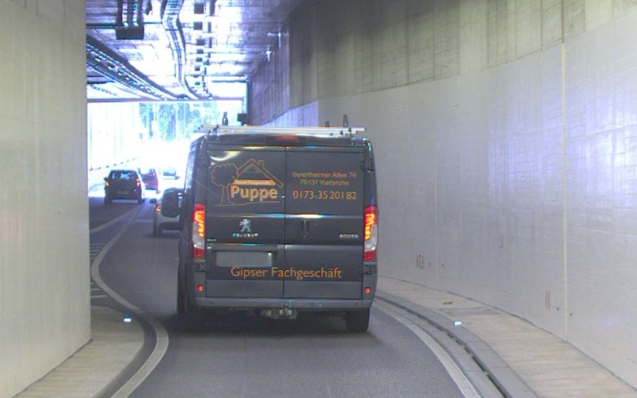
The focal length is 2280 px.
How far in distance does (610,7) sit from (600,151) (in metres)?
1.40

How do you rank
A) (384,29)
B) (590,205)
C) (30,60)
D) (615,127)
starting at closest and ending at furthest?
1. (30,60)
2. (615,127)
3. (590,205)
4. (384,29)

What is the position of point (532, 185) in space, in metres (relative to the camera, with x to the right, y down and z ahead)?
(2.55, -0.16, 27.09)

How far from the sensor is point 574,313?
945 inches

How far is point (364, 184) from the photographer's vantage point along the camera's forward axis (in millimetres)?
23764

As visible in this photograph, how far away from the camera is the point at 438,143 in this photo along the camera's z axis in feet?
113

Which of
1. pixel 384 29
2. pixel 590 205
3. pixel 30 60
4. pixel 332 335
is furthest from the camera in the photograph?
pixel 384 29

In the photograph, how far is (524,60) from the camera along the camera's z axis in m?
28.0

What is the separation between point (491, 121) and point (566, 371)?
1062cm

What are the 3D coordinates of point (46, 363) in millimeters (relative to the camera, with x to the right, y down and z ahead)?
(-2186, 1311, 18366)

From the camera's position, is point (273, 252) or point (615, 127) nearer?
point (615, 127)

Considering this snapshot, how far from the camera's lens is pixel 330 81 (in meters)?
45.0

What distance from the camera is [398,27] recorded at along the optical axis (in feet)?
122

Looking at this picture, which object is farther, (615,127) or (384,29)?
(384,29)

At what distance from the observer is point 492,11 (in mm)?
30258

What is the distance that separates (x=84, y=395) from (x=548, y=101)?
31.9 feet

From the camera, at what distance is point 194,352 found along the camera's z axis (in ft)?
73.6

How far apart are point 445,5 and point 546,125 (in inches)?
319

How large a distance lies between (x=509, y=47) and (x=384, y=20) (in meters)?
9.51

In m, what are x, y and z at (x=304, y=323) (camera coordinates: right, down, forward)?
(-0.15, 1.28, 23.64)

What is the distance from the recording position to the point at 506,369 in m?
20.6

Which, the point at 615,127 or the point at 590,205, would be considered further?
the point at 590,205

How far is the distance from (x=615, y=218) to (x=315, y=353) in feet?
11.9
